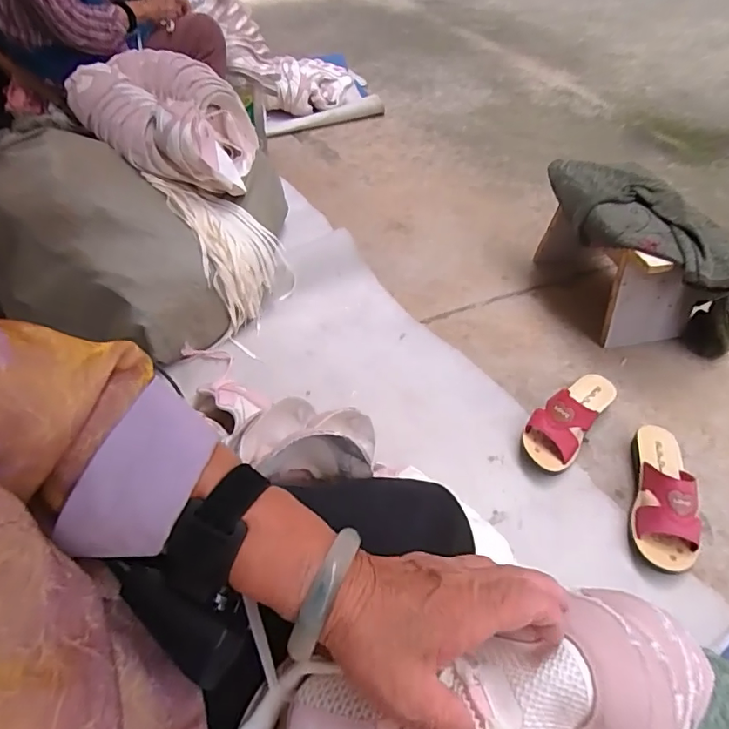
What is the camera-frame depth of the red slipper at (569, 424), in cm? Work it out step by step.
Edge pixels: (598, 374), (538, 467)
Physical size across the view ~ 18.8 cm
Size in pixels = sqrt((598 - 538)**2 + (467 - 374)**2) = 111 px
Focal length ~ 490 px
Depth = focal length * physical size / size in pixels = 490 * 18.8 / 111 = 83.0 cm
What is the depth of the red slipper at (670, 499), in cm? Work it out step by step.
Edge pixels: (668, 430), (661, 571)
Physical size across the view ~ 21.0 cm
Size in pixels = sqrt((668 - 661)**2 + (571 - 430)**2) = 141 px
Depth = focal length * physical size / size in pixels = 490 * 21.0 / 141 = 73.0 cm
